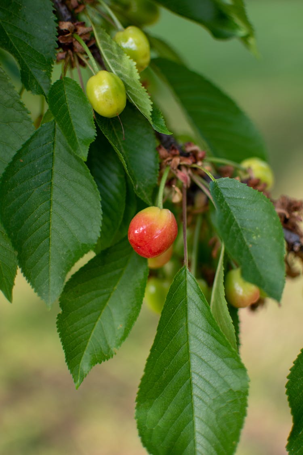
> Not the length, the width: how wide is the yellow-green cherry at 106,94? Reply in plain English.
1.7 cm, roughly.
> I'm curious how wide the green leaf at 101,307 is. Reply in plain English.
My estimate is 3.1 cm.
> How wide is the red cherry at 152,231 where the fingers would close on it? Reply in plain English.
roughly 1.8 cm
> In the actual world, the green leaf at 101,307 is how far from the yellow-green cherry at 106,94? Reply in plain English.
Just about 8.6 cm.
